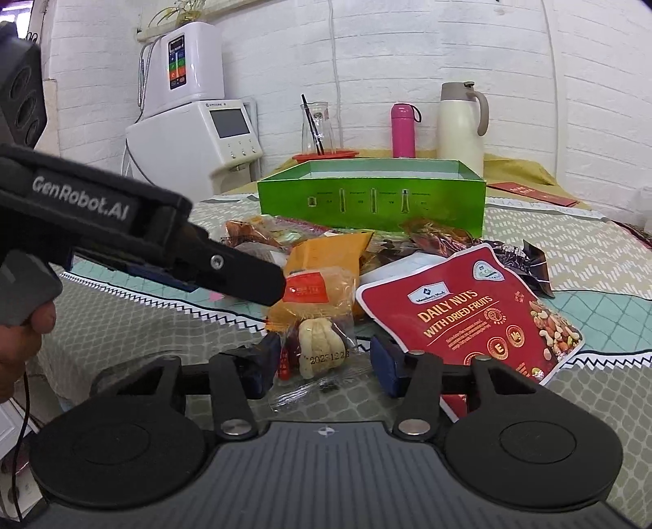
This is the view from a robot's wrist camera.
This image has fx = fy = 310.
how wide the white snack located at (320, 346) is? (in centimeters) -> 2.3
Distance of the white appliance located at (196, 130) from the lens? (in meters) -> 0.760
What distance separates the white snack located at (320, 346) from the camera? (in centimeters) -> 14.9
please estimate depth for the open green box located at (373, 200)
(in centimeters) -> 34.0
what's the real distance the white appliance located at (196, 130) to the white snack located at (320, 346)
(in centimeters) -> 83.6
